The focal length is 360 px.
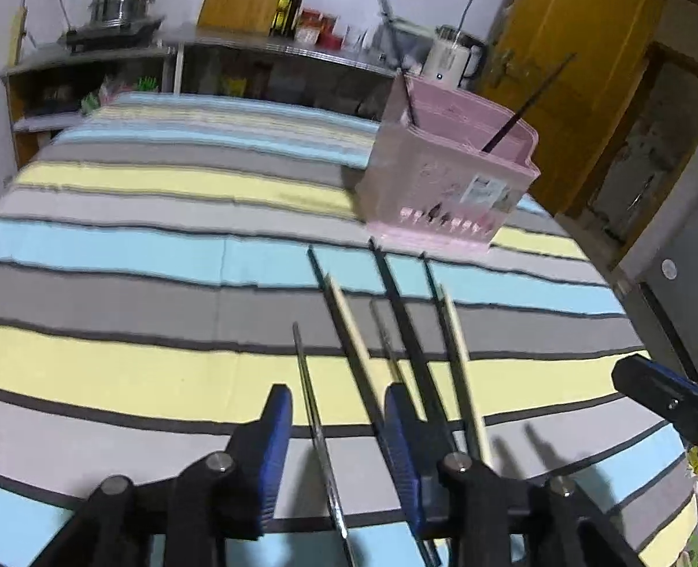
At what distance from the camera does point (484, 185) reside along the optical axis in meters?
0.30

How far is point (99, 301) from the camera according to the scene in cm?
19.0

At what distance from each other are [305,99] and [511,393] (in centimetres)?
146.3

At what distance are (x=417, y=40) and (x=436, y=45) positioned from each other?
0.564 ft

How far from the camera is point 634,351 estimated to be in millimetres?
323

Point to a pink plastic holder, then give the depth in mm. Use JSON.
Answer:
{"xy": [449, 177], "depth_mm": 290}

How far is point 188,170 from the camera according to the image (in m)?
0.31

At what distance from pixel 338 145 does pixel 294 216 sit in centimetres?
19.1

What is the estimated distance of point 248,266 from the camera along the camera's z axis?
24.9 cm

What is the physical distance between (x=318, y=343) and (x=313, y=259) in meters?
0.08

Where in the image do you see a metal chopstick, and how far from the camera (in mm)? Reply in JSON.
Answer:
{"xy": [327, 460], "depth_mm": 169}

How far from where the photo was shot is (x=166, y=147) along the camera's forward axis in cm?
33.7

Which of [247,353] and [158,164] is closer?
[247,353]

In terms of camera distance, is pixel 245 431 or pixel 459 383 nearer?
pixel 245 431

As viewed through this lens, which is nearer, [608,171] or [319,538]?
[319,538]

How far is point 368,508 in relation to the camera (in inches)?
6.14

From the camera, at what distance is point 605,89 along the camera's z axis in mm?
1207

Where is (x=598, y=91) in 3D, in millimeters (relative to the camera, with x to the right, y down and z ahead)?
(1209, -942, 1215)

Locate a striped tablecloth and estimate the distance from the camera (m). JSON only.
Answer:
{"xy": [139, 252], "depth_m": 0.227}

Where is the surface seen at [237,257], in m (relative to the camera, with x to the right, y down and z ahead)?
(-0.081, -0.020, 0.251)
